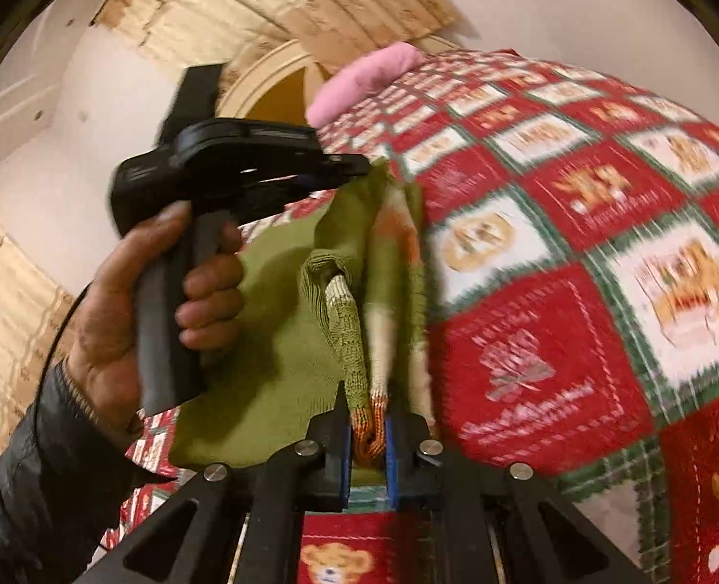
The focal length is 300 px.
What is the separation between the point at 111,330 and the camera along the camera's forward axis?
0.108 metres

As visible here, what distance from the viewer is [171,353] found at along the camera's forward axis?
0.401ft

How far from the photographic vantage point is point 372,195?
196mm

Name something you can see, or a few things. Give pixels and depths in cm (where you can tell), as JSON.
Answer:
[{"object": "sweater", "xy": [274, 357]}, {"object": "bedspread", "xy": [553, 318], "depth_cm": 10.8}]

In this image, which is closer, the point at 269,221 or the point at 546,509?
the point at 546,509

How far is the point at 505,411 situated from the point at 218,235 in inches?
6.31

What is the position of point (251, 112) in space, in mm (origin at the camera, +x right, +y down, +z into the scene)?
(-634, -1075, 1437)

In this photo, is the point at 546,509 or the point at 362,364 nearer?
the point at 546,509

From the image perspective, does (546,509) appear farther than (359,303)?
No

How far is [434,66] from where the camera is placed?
73.5 centimetres

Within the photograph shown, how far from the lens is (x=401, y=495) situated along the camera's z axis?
0.060 metres

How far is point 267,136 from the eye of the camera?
0.408ft

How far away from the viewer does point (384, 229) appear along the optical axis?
0.169m

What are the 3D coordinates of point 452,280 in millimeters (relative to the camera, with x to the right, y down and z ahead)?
(54, -7, 167)

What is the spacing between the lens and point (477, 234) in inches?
6.94

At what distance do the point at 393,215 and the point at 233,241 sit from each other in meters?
0.098

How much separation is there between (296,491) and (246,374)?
0.131 m

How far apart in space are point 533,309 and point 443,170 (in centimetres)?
18.6
